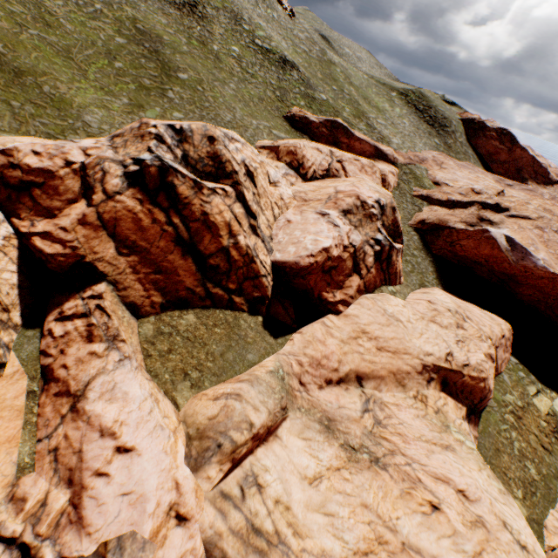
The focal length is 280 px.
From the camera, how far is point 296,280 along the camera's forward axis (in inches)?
793

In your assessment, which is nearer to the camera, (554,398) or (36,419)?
(36,419)

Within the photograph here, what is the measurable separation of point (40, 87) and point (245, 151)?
16729 millimetres

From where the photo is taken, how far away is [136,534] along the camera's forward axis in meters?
9.98

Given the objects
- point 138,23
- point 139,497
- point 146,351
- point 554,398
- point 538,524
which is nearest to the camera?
point 139,497

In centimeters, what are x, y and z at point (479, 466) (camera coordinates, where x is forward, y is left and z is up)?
(1482, -1063, -998)

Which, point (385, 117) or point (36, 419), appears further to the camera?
point (385, 117)

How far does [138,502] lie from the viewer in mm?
10562

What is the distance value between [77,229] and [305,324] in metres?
15.2

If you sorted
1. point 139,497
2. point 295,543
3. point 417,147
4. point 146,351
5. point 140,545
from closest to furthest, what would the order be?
point 140,545 < point 139,497 < point 295,543 < point 146,351 < point 417,147

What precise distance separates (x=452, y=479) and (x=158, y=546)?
13.0m

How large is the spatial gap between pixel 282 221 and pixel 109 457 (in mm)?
18407

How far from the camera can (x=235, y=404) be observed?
13898 mm

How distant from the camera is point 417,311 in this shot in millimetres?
23812

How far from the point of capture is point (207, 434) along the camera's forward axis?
12.7 meters

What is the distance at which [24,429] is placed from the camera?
39.1ft

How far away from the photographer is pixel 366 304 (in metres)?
21.8

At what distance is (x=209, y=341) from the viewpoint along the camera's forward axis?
55.5 feet

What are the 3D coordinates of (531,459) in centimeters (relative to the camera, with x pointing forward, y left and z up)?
(2197, -1987, -1418)

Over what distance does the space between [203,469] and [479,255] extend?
1344 inches

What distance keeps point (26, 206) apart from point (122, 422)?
11.9 metres

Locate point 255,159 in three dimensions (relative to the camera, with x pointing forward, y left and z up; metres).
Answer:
(21.91, 1.81, 9.34)

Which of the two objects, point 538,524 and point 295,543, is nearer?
point 295,543
